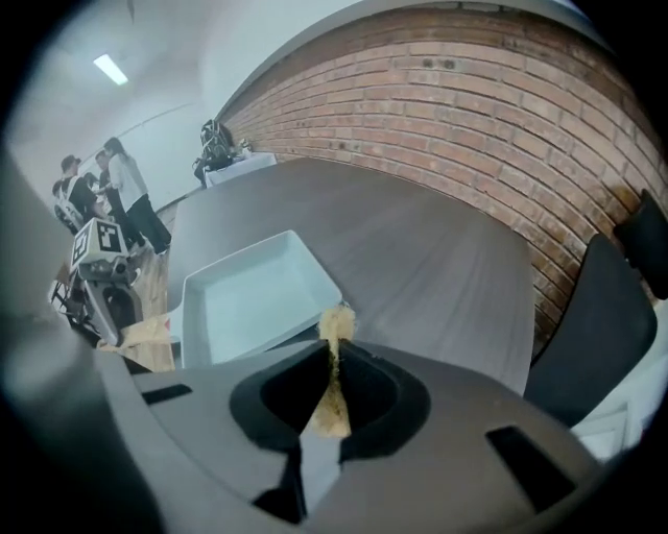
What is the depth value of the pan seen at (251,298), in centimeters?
21.5 cm
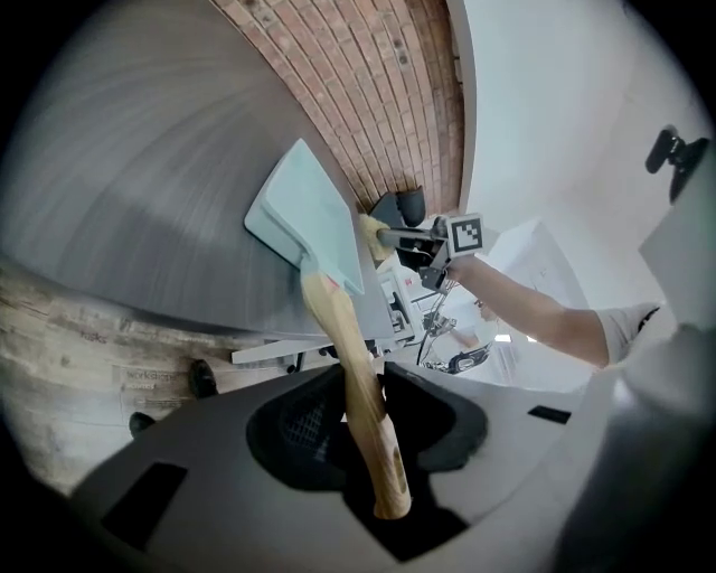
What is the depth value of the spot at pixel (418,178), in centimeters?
89.5 cm
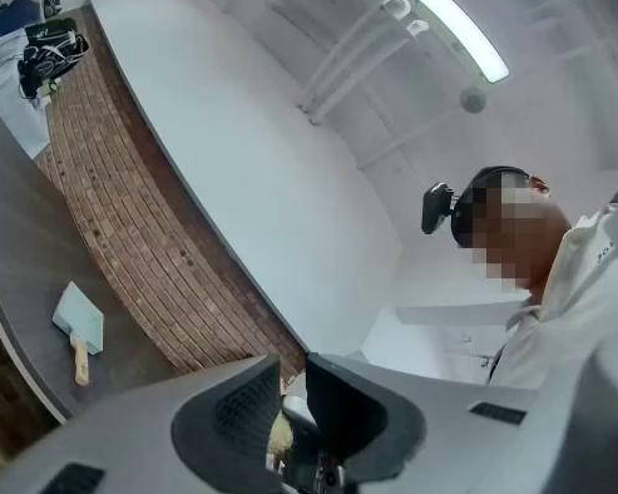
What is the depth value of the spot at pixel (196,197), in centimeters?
95.9 cm
